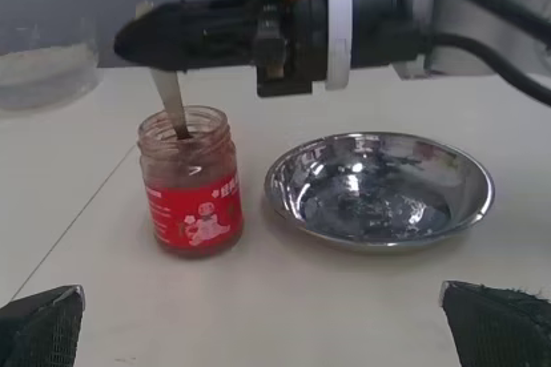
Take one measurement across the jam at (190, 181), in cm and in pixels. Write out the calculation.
Physical span ≈ 5.4 cm
Edges: (145, 187), (237, 176)
Apparent span = √((237 - 145)² + (187 - 176)²) = 93 px
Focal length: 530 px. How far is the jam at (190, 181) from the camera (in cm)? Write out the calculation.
Distance = focal length × physical span / apparent span = 530 × 5.4 / 93 = 30.8 cm
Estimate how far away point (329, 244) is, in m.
0.316
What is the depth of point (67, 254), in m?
0.341
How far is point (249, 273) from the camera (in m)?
0.308
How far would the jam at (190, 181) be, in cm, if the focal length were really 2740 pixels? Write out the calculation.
Distance = focal length × physical span / apparent span = 2740 × 5.4 / 93 = 159.1 cm
